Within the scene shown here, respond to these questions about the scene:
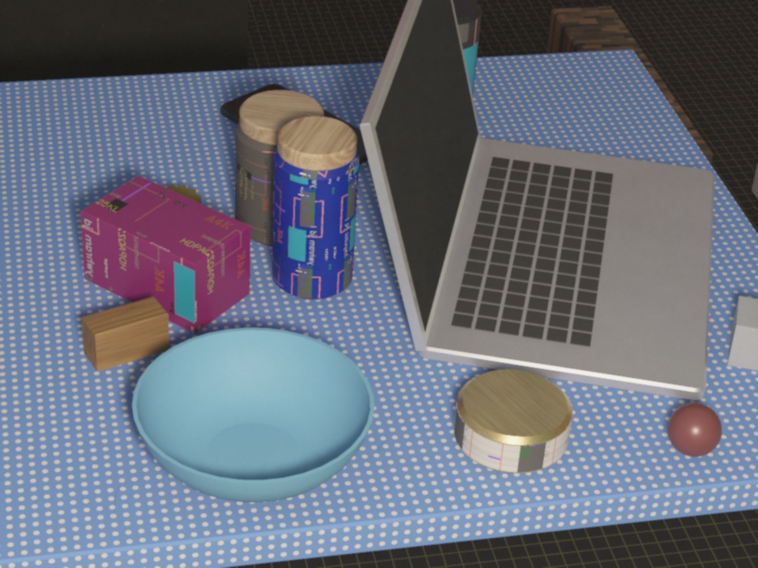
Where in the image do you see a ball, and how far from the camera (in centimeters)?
[694, 429], 123.0 centimeters

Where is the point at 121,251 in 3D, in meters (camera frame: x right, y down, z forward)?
(-0.205, -0.026, 1.347)

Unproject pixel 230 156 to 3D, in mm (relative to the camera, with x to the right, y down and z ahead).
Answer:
(-136, -117, 1560)

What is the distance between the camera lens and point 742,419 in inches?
50.92

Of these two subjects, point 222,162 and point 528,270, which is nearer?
point 528,270

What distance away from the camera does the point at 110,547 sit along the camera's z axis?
114.7cm

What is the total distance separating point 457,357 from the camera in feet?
4.344

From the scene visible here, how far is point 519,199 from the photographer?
150.4 centimetres

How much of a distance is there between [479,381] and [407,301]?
9.1 cm

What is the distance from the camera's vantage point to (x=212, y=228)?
1.343m

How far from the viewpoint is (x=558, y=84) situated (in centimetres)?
170.5

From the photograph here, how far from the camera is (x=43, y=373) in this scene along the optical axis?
1.293 metres

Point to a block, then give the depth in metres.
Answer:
(125, 334), 1.291 metres

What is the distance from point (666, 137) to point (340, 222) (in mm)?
429

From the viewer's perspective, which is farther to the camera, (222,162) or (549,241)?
(222,162)

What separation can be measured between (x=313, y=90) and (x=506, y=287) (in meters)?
0.374

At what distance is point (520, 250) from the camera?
4.721 ft

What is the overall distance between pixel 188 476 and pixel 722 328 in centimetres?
48.6
